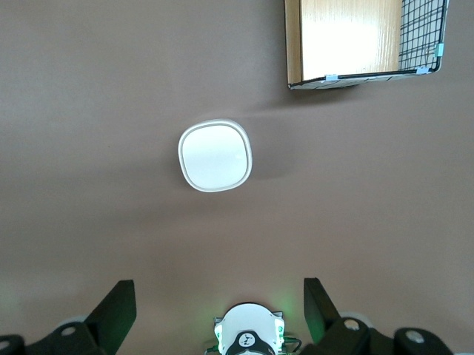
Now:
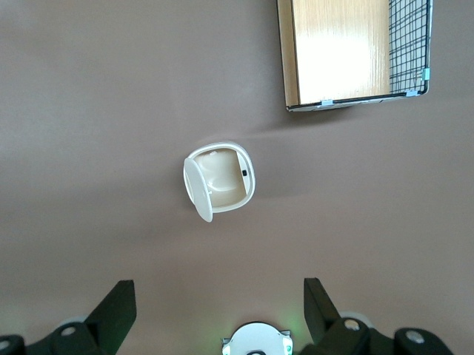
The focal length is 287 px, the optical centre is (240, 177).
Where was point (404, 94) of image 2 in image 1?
[414, 71]
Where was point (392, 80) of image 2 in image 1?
[401, 57]
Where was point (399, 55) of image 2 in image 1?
[411, 30]
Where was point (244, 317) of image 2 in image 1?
[236, 297]
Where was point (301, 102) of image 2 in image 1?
[304, 78]
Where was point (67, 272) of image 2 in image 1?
[59, 247]
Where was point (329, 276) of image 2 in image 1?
[324, 260]
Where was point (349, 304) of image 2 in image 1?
[343, 288]
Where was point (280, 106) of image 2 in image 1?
[281, 84]
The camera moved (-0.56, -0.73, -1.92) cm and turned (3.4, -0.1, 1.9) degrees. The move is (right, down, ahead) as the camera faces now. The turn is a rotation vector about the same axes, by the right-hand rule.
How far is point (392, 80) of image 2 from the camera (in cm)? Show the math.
Match in image 1: (401, 57)
Lens distortion: small
Corrected for the turn = (401, 57) rotated by (-3.4, 0.1, -1.9) degrees = (394, 71)
Parallax in y = 71 - 80 = -9 px, too small to triangulate
Depth by eye ≈ 48.6 cm
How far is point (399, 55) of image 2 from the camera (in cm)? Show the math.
Match in image 1: (411, 30)
Lens distortion: small
Corrected for the turn = (411, 30) rotated by (-3.4, 0.1, -1.9) degrees = (402, 45)
Parallax in y = 45 - 55 = -10 px
Pixels from centre = 45 - 177 = -132 px
Depth = (focal length × move down - pixels from centre × move ahead) / parallax = (287 × (-0.73) - (-132) × (-1.92)) / (-10) = (-209.51 - 253.44) / (-10) = -462.95 / (-10) = 46.3 cm
